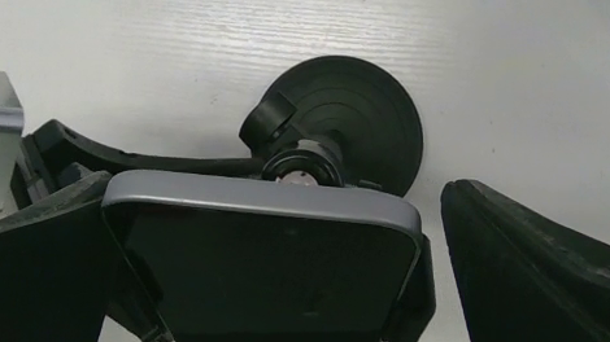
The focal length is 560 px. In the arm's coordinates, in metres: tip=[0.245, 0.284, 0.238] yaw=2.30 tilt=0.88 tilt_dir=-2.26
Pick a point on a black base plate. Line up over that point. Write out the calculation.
Black base plate: pixel (353, 102)
Where the gripper would land: (312, 170)
Gap right in the image ~ 0.003 m
Gap up in the image ~ 0.028 m
Image right, in the arm's axes = (cos(yaw), sin(yaw)) = (cos(2.30), sin(2.30)) = (-0.666, 0.746)
Image up, in the arm's axes = (-sin(yaw), cos(yaw)) = (-0.746, -0.666)
Move = gap right * image right + gap up * image up = 0.003 * (-0.666, 0.746) + 0.028 * (-0.746, -0.666) = (-0.023, -0.016) m
Goal = tip + move = (0.245, 0.284) + (-0.023, -0.016) = (0.222, 0.268) m
Length of the move = sqrt((-0.023)**2 + (-0.016)**2) = 0.028 m
Lined up before the move (within 0.02 m)? 0.028 >= 0.02, so no
